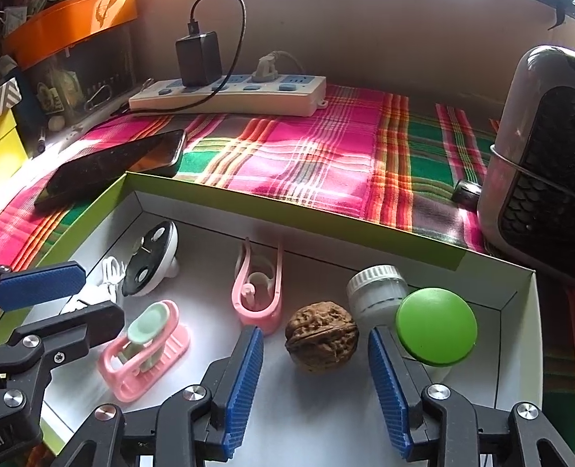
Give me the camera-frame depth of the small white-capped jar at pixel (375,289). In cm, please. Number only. 11.9
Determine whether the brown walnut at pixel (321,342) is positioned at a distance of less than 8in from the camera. Yes.
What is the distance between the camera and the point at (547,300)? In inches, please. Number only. 5.2
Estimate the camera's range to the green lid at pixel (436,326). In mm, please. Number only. 100
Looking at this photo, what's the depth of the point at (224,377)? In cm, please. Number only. 8.4
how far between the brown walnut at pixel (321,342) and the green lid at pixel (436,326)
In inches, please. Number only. 1.7
